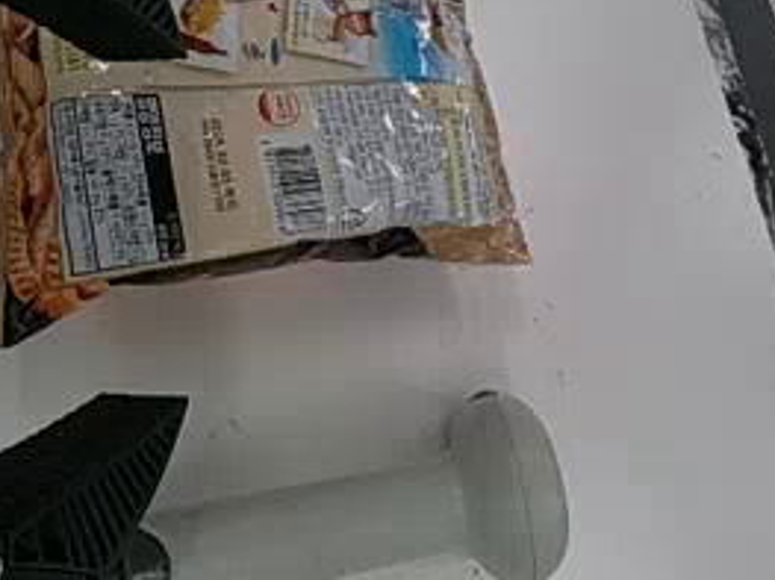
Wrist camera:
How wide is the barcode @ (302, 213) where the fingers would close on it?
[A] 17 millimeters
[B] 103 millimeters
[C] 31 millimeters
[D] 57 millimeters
[A]
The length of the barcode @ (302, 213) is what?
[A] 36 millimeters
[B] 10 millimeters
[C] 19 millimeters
[A]
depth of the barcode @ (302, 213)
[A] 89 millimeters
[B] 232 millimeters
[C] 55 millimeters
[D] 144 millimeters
[B]
